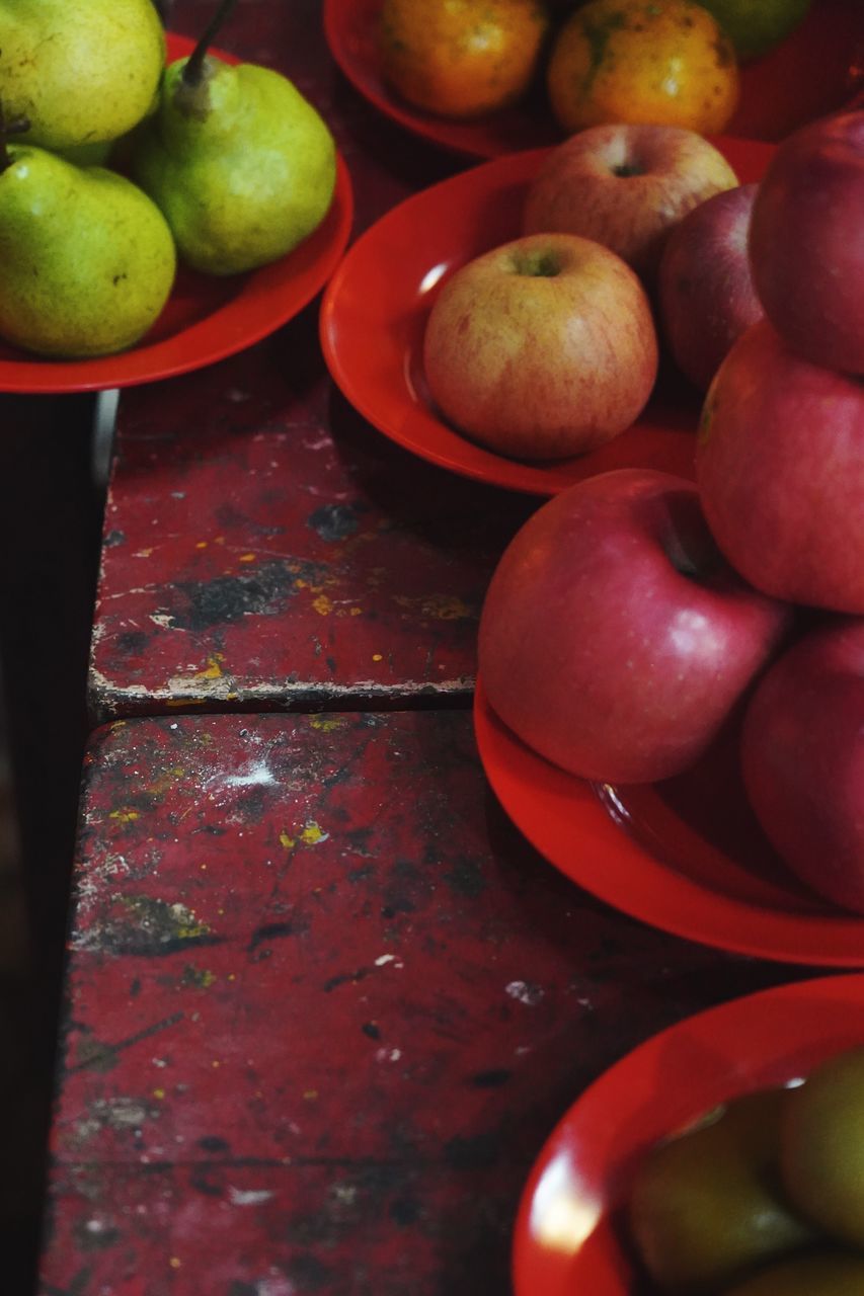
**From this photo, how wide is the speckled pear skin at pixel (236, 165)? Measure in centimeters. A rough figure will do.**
Close to 7 cm.

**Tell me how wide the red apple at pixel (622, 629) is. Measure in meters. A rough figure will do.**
My estimate is 0.09 m.

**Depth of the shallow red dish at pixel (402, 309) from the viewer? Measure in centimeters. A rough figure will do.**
I'd say 79 cm.

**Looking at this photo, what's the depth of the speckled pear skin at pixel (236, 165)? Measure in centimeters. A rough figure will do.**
The camera is 77 cm from the speckled pear skin at pixel (236, 165).

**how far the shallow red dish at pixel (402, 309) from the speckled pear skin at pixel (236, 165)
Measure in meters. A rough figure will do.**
Around 0.08 m.

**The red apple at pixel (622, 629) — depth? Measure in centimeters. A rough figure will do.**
I'd estimate 59 cm.

